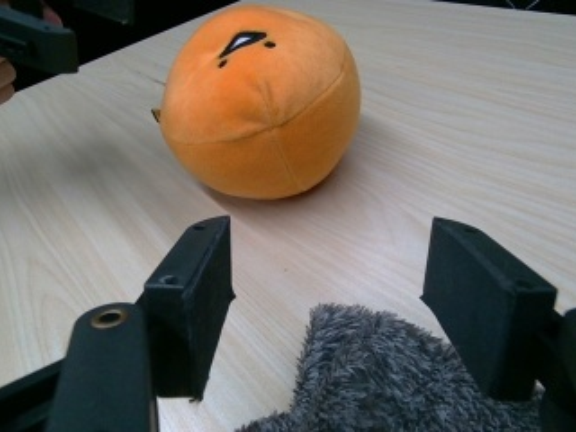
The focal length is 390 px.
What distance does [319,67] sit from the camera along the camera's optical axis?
0.203 meters

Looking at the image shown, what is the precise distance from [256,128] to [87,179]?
0.643 feet

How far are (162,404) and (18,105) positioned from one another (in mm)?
467

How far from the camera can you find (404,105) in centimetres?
32.4

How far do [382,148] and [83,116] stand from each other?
1.066 feet

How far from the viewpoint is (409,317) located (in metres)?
0.184

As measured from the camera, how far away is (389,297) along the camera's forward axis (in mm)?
193

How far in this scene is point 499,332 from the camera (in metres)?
0.071

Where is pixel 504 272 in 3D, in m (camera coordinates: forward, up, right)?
(0.073, -0.011, 0.041)

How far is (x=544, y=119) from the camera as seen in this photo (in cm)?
27.8

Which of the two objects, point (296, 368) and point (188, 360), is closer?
point (188, 360)

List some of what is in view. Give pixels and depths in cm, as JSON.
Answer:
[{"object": "orange toy", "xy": [261, 103], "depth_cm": 19.4}, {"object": "grey cloth", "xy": [377, 377], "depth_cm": 14.2}]

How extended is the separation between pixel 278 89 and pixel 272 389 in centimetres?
14.1

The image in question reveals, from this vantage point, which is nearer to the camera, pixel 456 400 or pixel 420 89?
pixel 456 400

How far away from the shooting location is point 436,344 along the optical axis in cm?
15.2

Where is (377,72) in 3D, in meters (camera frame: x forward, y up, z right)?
(0.377, 0.139, 0.086)

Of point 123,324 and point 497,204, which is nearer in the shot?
point 123,324

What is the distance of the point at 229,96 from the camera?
0.196m
